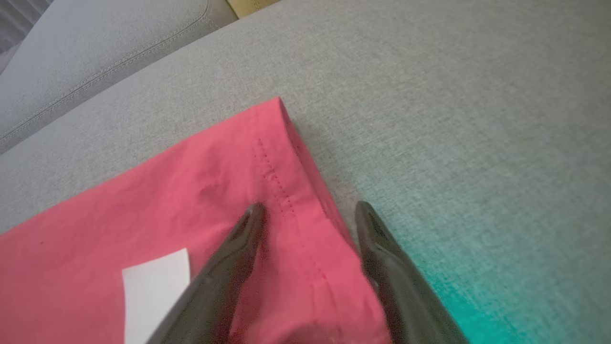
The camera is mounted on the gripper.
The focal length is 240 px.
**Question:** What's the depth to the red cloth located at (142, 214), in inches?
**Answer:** About 4.5 in.

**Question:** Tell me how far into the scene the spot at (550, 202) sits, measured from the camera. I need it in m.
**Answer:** Estimated at 0.086 m.

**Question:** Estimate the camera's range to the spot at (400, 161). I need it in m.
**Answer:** It's 0.105 m away.

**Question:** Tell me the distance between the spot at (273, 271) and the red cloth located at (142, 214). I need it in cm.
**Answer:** About 7.4 cm.

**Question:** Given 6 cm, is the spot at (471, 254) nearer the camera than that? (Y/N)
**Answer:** N.

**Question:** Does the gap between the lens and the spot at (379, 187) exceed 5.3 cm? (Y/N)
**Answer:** Y.

